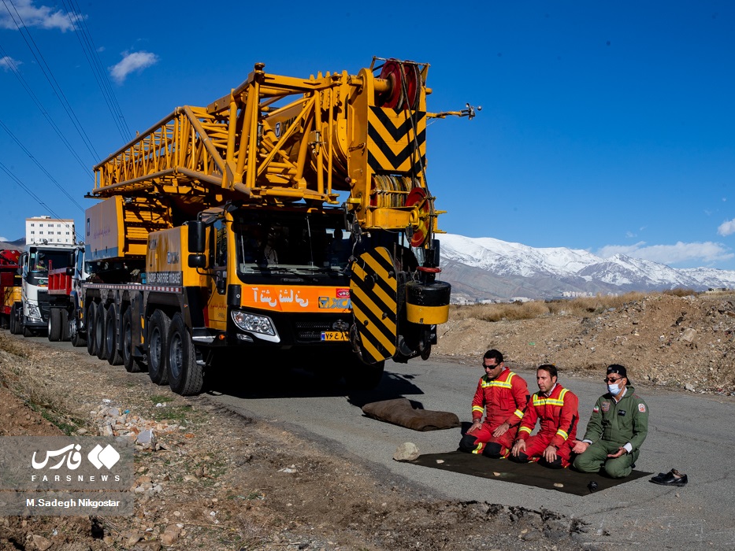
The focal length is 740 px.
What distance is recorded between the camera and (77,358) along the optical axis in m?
18.2

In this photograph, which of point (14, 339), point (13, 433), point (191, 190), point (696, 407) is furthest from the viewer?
point (14, 339)

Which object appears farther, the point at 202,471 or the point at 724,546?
the point at 202,471

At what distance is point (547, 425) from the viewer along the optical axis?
7.35 m

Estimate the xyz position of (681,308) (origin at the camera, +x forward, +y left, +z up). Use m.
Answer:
(18.37, -7.82, -0.81)

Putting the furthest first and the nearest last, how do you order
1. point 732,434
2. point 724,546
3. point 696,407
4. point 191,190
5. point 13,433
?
point 191,190
point 696,407
point 732,434
point 13,433
point 724,546

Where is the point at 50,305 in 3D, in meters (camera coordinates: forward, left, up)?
(26.15, 11.07, -1.03)

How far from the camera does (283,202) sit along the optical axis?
416 inches

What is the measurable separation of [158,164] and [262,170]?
5281mm

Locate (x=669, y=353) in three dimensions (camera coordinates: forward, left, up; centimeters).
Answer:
(1621, -662, -170)

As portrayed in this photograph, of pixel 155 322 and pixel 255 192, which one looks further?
pixel 155 322

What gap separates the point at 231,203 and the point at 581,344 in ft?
37.5

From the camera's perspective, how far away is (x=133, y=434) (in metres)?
8.32

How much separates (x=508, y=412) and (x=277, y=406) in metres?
4.23

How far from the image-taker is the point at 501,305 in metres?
36.5

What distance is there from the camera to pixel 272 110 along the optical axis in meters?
11.6

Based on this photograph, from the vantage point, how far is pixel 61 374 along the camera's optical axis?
14362 millimetres

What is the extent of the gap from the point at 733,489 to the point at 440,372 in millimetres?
9439

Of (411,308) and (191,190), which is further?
(191,190)

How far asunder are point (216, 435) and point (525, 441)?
361cm

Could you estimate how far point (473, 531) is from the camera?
5311 mm

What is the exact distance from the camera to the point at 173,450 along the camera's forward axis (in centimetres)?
773

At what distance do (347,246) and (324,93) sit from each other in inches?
86.2
